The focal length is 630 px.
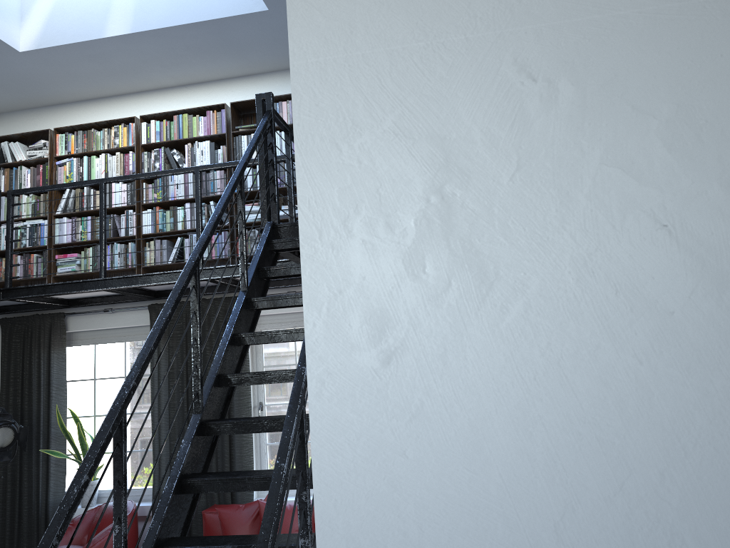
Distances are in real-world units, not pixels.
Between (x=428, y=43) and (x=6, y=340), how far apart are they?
20.6 ft

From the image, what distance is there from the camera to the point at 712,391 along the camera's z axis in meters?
0.80

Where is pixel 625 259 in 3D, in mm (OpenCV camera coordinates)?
(348, 14, 845)

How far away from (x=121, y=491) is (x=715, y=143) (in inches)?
70.1

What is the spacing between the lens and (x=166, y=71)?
5940 millimetres

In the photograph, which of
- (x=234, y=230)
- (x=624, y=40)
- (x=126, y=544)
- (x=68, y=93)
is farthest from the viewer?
(x=68, y=93)

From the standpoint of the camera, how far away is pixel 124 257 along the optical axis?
5764 mm

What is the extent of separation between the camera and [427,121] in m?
0.92

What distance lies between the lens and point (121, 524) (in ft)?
6.05

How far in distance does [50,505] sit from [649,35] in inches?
248

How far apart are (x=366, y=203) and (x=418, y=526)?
45cm

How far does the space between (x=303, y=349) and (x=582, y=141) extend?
4.17ft

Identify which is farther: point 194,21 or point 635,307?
point 194,21

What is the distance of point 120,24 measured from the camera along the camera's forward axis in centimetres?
526

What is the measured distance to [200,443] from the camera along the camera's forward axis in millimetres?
2422

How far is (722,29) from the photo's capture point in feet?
2.86

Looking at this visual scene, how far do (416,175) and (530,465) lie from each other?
1.39ft

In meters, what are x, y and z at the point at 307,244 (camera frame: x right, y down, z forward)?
(-0.08, -0.01, 0.93)

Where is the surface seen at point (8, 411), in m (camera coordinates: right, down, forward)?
(-3.34, 1.52, 5.92)

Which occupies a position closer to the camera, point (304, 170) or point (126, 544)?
point (304, 170)

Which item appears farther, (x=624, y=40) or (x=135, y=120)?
(x=135, y=120)

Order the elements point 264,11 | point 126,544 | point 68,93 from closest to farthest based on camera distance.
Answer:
point 126,544, point 264,11, point 68,93

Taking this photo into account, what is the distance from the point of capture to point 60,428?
5.62m
